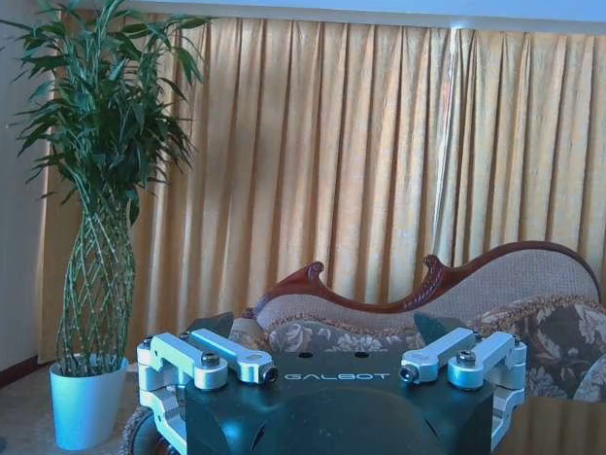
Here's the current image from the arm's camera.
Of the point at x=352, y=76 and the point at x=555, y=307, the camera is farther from the point at x=352, y=76.
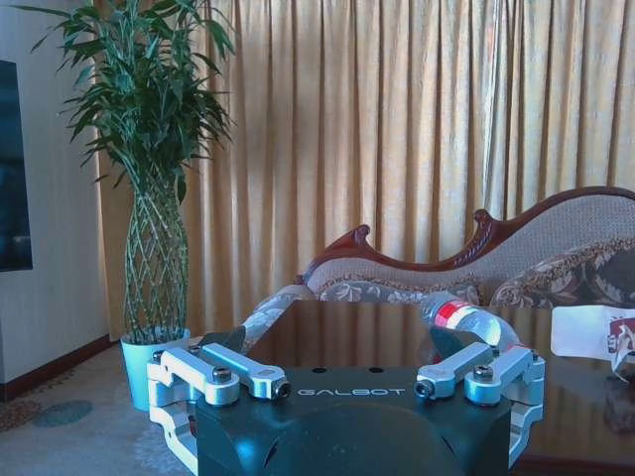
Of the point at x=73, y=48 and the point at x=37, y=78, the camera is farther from the point at x=37, y=78.
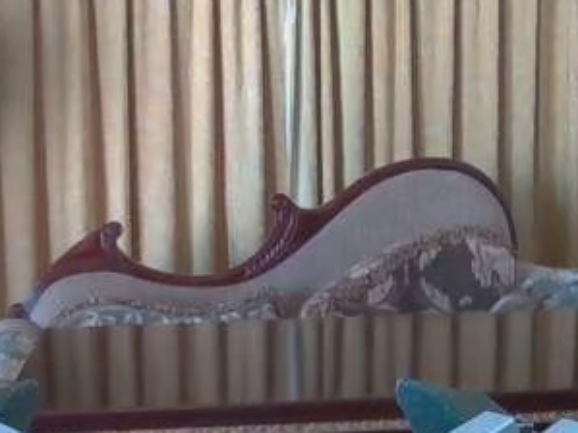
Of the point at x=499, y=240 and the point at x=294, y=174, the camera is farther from the point at x=294, y=174.
